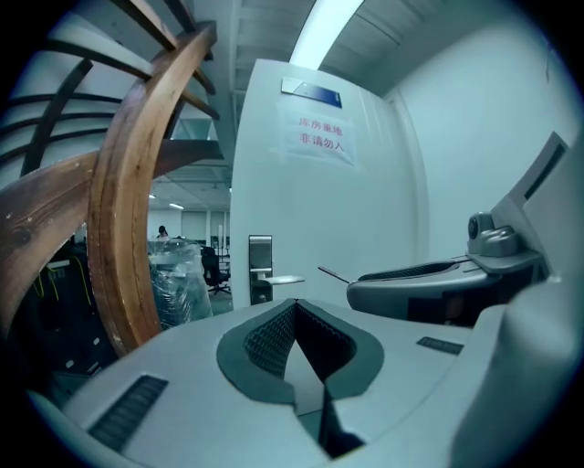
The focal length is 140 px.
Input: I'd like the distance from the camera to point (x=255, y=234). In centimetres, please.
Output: 40.5
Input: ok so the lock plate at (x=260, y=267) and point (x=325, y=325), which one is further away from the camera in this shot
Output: lock plate at (x=260, y=267)
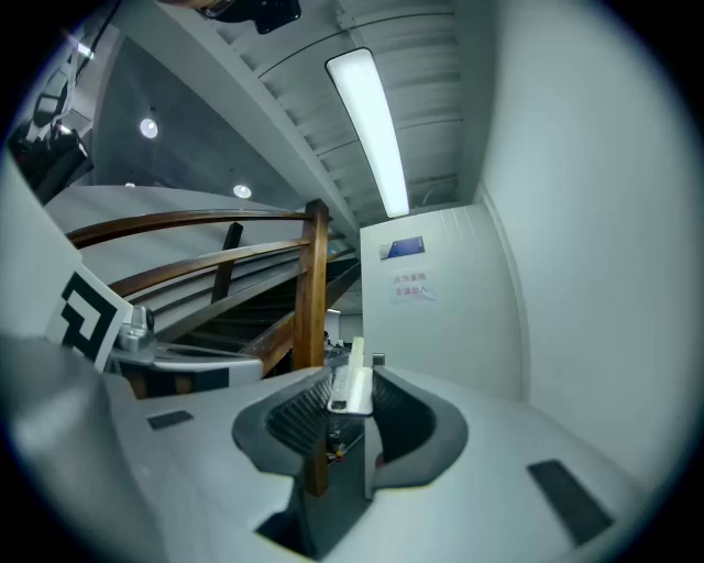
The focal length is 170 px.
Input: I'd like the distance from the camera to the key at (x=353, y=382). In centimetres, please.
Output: 10.5
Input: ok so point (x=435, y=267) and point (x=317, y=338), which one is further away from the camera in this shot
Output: point (x=317, y=338)
